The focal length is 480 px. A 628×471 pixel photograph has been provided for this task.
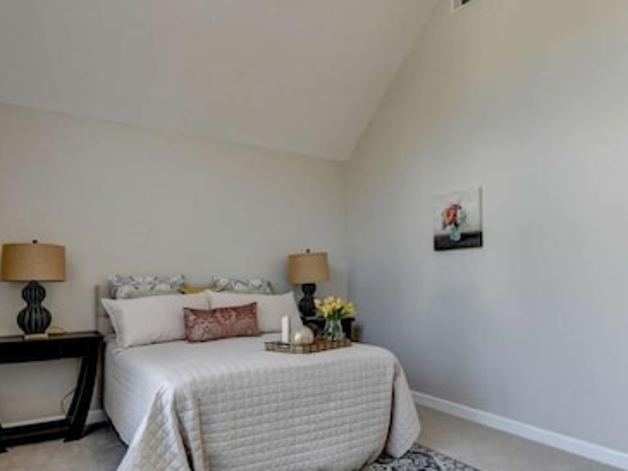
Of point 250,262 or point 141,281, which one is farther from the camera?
point 250,262

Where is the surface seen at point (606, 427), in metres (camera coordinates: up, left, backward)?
(-1.16, -1.77, -2.82)

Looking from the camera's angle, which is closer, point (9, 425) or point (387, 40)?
point (9, 425)

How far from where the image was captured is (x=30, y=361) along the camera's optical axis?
133 inches

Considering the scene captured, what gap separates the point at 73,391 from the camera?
144 inches

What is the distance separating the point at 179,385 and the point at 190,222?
2.23 m

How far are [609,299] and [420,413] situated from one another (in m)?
1.72

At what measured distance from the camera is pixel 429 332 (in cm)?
407

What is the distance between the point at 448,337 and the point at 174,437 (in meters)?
2.45

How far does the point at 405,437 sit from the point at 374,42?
3.23 m

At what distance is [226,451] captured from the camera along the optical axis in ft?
7.47

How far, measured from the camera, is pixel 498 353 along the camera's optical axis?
347cm

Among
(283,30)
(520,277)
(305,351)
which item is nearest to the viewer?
(305,351)

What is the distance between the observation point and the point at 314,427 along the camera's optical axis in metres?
2.50

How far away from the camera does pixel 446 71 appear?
4073mm

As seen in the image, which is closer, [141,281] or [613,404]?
[613,404]

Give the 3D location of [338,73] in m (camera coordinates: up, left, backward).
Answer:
(1.43, -0.22, -4.42)

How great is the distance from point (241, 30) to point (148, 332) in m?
2.38

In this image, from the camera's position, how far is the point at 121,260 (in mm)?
3934

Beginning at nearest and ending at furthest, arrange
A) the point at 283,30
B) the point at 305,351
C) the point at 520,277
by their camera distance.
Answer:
the point at 305,351 < the point at 520,277 < the point at 283,30

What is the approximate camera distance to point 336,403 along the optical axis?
259 centimetres

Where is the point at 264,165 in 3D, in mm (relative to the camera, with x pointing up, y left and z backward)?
(653, 473, -4717)

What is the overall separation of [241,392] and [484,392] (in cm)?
208
